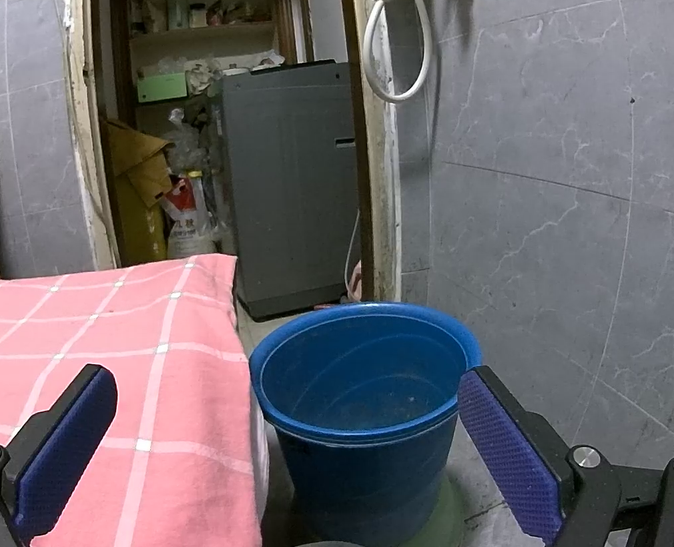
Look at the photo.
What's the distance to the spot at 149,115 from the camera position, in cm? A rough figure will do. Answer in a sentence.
The distance from the camera to the spot at 149,115 is 176 centimeters.
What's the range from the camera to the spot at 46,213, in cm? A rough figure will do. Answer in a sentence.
The depth of the spot at 46,213 is 76 centimeters.
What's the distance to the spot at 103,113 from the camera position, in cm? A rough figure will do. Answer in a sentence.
The z-distance from the camera to the spot at 103,113 is 85 centimeters.
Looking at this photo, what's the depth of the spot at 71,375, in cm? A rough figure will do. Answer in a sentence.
Looking through the camera, the spot at 71,375 is about 28 centimeters away.
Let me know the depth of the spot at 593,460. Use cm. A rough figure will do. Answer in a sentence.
The camera sees the spot at 593,460 at a depth of 7 centimeters.
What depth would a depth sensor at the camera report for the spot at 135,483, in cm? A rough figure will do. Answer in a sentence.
Along the camera's viewing axis, the spot at 135,483 is 21 centimeters out.
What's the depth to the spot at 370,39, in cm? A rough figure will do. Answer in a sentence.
The spot at 370,39 is at a depth of 76 centimeters.
